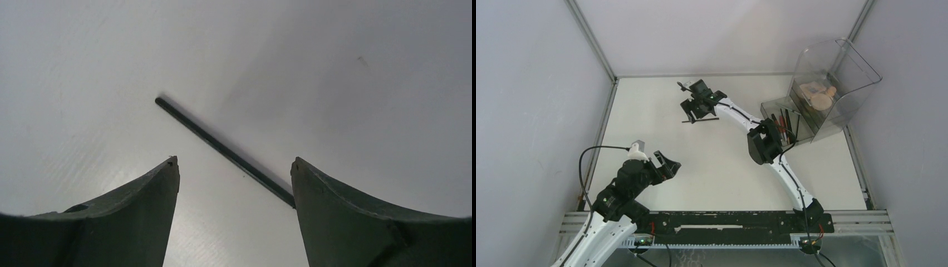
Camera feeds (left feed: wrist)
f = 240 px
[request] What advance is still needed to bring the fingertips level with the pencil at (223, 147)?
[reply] 2.4 centimeters.
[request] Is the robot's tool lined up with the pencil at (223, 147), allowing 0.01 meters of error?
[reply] Nope.
